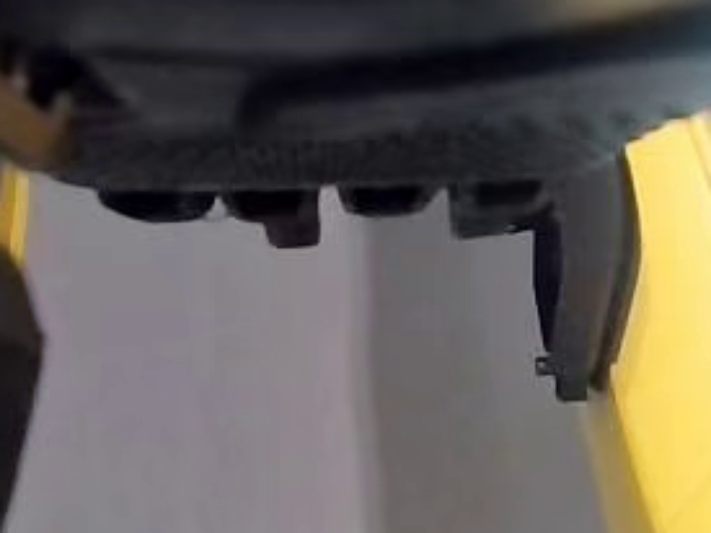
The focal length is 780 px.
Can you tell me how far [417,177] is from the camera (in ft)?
0.276

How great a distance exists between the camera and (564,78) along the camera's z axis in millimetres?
63

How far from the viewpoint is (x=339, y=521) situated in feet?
2.543

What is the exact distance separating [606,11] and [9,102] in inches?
1.70

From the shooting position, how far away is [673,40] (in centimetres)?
6.1

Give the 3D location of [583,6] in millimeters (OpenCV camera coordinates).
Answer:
(15, -17, 58)

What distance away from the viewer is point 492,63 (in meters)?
0.061

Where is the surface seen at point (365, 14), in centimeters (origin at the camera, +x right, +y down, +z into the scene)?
(0.0, -1.7, 5.6)

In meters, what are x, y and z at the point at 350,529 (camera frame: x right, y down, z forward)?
(-0.004, 0.267, 0.772)

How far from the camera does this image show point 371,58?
0.060m

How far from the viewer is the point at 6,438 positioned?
0.067 m

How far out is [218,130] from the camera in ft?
0.227

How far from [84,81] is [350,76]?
20 millimetres

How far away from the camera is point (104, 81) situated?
6.0 centimetres
